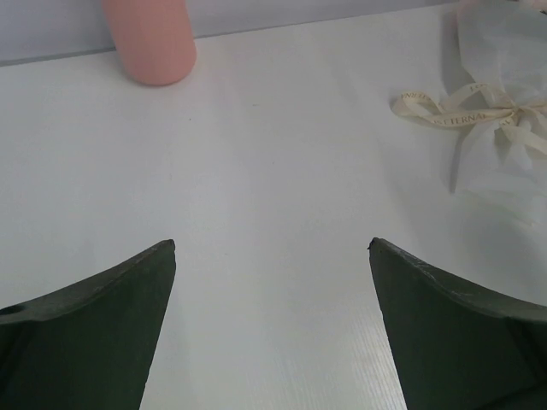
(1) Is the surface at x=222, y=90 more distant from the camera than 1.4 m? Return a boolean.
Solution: false
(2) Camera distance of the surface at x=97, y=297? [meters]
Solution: Roughly 0.08 m.
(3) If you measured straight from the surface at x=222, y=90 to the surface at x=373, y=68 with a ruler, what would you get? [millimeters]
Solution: Best guess: 272 mm.
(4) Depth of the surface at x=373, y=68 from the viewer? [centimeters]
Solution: Maybe 59 cm.
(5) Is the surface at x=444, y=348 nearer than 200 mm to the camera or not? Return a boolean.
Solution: true
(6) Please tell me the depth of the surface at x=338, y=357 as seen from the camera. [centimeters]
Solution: 38 cm.
